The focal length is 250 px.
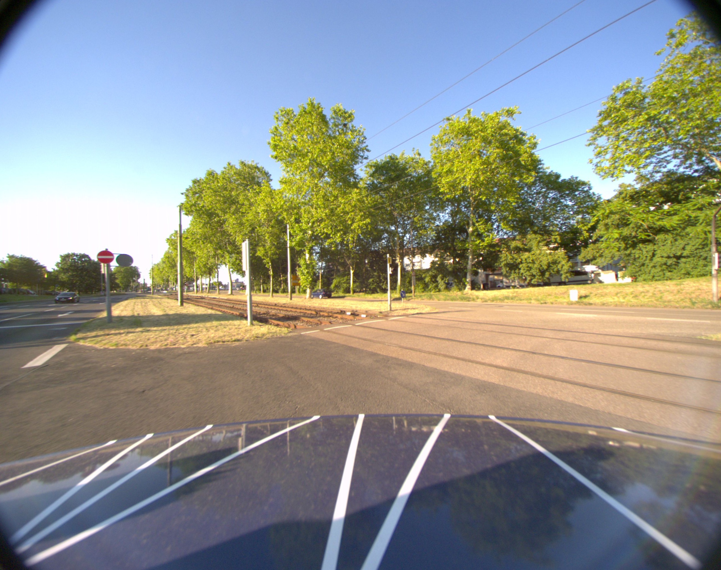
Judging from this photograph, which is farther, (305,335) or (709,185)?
(709,185)

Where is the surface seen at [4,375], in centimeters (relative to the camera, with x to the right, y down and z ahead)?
(-739, 181, 523)

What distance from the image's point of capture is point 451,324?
1034 cm

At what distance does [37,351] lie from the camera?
7.33 meters

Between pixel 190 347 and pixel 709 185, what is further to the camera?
pixel 709 185

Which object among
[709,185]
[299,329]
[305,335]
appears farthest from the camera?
[709,185]

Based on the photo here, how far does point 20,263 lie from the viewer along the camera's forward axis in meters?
54.7

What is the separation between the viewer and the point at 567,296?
2122 cm

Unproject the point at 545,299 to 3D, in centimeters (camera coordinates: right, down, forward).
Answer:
(1538, 100, 2119)

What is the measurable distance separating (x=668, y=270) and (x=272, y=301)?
37160mm

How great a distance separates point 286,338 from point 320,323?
324cm

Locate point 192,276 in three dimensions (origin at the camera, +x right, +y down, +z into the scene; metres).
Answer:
(-52.89, -3.58, 78.91)

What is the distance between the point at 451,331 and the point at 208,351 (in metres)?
7.35

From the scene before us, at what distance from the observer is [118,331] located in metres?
9.48

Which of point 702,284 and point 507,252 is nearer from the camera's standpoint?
point 702,284

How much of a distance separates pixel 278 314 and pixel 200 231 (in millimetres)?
29729

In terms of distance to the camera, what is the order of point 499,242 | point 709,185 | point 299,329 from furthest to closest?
point 499,242 > point 709,185 > point 299,329

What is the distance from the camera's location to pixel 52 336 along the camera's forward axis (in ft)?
32.5

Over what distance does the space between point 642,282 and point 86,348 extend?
37.8m

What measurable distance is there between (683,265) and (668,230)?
10.4 ft

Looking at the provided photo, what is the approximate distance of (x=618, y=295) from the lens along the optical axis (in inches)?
749

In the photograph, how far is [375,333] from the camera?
29.1ft

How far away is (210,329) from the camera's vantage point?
942 centimetres
